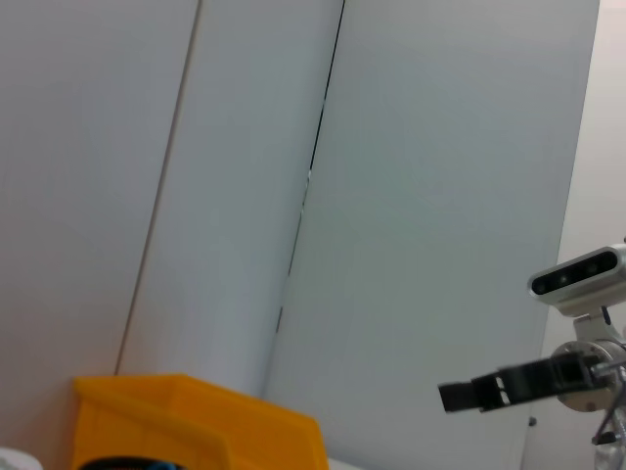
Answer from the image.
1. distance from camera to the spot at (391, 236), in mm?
934 mm
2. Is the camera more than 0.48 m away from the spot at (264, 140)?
Yep
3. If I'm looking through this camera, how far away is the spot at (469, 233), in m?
0.889 m
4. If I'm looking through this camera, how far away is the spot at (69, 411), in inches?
21.6 in
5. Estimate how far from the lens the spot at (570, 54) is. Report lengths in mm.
877 mm
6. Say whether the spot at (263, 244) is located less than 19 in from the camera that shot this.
Nope
